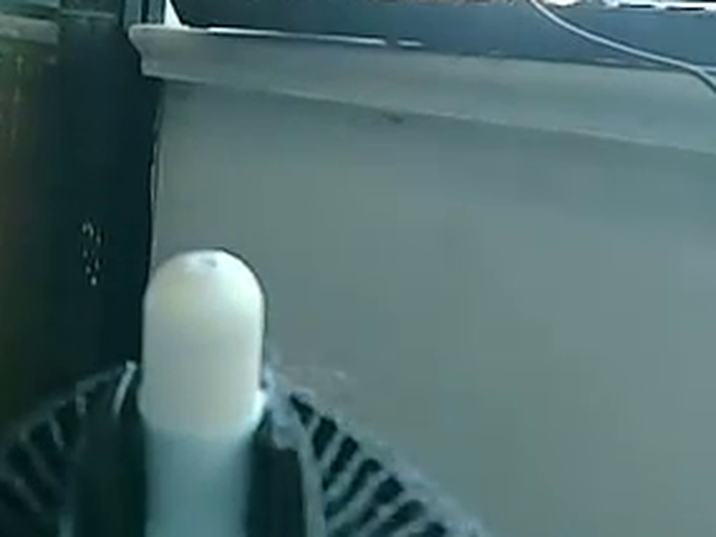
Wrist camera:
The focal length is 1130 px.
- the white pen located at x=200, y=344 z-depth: 12.0 centimetres
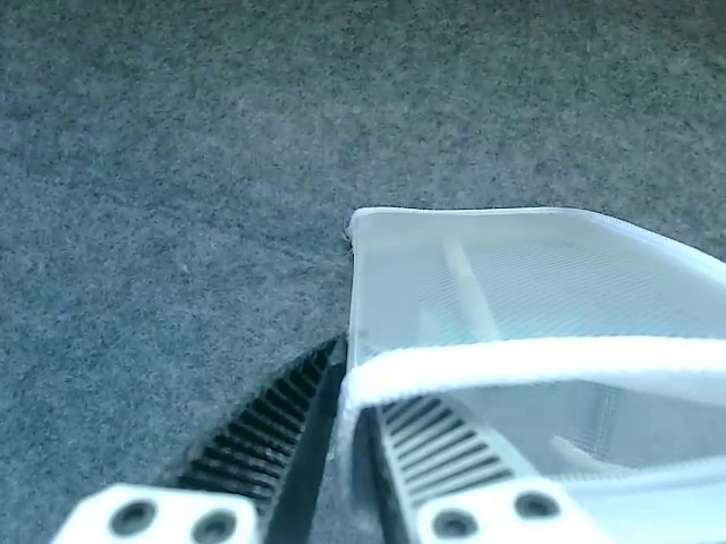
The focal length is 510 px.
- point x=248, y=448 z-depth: 9.3 centimetres
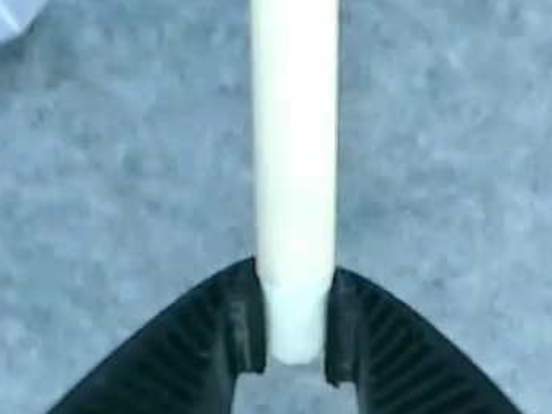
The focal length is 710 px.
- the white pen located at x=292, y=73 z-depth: 10.4 centimetres
